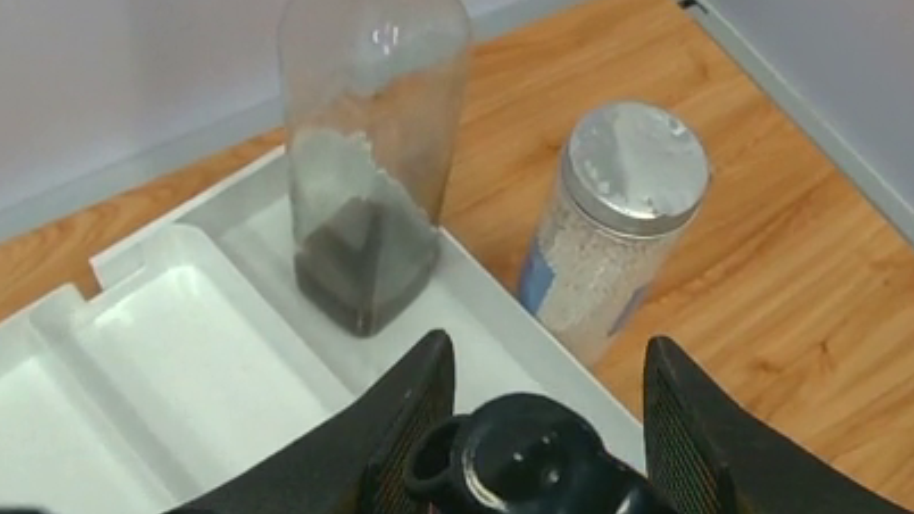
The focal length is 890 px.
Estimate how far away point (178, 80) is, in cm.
46.5
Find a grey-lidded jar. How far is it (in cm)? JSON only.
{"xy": [633, 180], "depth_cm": 33.9}
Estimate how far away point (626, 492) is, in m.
0.094
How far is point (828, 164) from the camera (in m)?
0.567
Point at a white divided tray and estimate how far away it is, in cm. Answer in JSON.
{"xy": [96, 412], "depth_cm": 39.0}
